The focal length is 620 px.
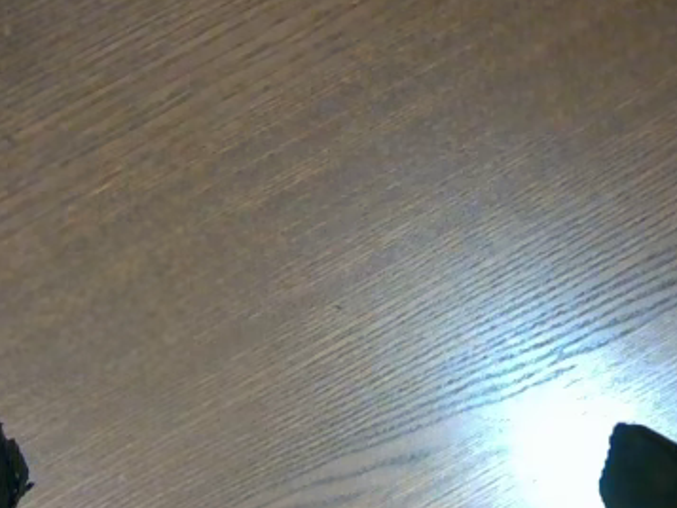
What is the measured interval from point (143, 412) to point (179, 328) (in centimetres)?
3.8

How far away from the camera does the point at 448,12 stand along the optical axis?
24.5 centimetres

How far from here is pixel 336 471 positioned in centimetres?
27.2

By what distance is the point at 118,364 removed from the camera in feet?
0.808

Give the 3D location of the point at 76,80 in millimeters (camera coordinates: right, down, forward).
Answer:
(-99, -66, 225)

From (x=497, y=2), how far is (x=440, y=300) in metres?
0.124

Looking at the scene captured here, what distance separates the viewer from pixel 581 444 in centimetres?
29.0

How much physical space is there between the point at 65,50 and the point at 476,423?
23.0cm

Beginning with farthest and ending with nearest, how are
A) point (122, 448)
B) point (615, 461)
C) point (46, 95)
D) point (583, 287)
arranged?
point (583, 287) > point (122, 448) > point (46, 95) > point (615, 461)

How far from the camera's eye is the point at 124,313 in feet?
0.797

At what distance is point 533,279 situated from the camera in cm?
27.1

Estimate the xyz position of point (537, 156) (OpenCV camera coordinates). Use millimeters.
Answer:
(84, -41, 262)

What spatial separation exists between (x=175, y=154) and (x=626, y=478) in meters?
0.192

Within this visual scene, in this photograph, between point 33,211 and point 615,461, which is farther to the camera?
point 33,211

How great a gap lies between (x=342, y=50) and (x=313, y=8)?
0.76 inches

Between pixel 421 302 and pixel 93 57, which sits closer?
pixel 93 57

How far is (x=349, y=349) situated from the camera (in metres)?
0.263

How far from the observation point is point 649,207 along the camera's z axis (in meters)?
0.275

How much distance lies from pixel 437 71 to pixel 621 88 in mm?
81

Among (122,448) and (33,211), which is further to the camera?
(122,448)

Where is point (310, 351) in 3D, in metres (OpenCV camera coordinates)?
(-0.012, 0.041, 0.260)

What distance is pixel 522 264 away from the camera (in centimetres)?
26.9

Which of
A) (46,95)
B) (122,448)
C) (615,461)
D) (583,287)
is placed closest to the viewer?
(615,461)
